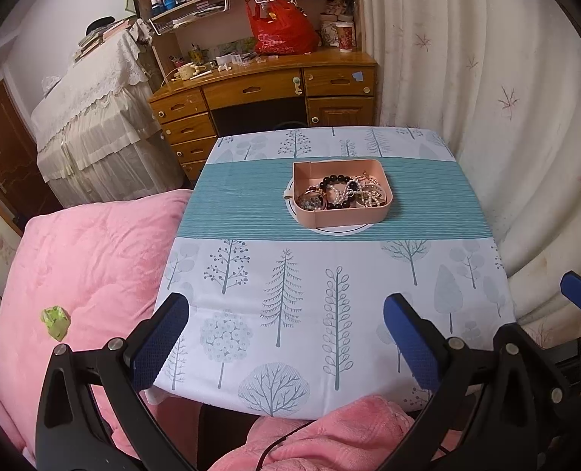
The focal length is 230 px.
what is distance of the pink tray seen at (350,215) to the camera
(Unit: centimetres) 37.9
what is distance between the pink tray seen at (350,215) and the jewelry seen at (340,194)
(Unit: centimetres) 7.5
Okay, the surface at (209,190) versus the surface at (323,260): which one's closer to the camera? surface at (323,260)
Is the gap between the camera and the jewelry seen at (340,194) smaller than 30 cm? no
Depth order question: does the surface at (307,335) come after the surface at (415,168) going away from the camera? no
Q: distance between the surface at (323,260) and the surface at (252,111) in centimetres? 101.2
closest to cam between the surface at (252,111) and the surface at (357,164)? surface at (357,164)
